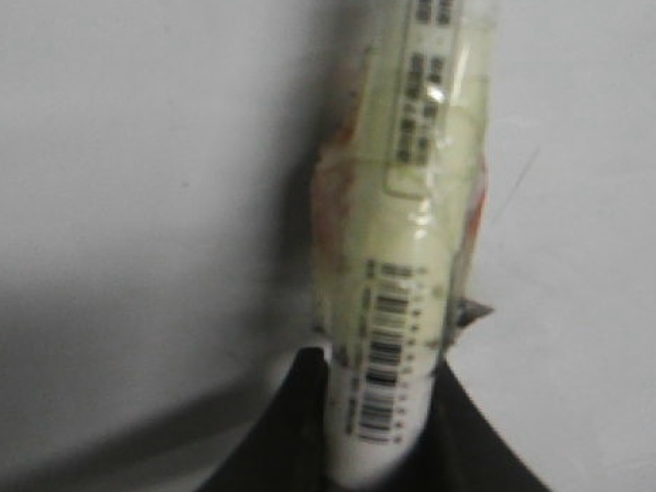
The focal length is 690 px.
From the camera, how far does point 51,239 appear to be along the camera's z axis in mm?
109

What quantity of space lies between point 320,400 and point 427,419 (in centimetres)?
1.5

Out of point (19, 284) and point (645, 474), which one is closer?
point (19, 284)

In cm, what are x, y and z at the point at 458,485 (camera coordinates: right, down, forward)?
(1.4, 2.6, 7.7)

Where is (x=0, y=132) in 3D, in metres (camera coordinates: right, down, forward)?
(-0.045, -0.016, 0.098)

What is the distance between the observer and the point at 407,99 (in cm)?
7.9

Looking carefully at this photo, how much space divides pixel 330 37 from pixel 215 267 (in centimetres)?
4.3

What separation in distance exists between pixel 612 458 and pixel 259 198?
0.426ft

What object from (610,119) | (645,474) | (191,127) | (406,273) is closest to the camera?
(406,273)

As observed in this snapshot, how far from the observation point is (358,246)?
84mm

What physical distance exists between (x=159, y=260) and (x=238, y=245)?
13mm

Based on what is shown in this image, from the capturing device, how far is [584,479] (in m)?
0.188

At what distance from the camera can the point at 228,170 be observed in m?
0.111

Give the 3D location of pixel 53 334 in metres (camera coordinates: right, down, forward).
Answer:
(-0.044, 0.014, 0.117)

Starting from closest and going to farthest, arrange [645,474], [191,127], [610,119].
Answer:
[191,127] → [610,119] → [645,474]

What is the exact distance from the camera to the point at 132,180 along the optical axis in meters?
0.107

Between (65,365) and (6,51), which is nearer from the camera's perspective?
(6,51)

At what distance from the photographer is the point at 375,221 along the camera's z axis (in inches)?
3.22

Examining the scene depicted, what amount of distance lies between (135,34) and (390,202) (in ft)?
0.145

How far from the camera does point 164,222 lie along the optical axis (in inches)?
4.43

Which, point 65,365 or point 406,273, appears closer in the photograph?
point 406,273

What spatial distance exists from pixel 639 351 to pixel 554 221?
51 millimetres

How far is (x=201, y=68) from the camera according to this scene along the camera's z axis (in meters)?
0.101
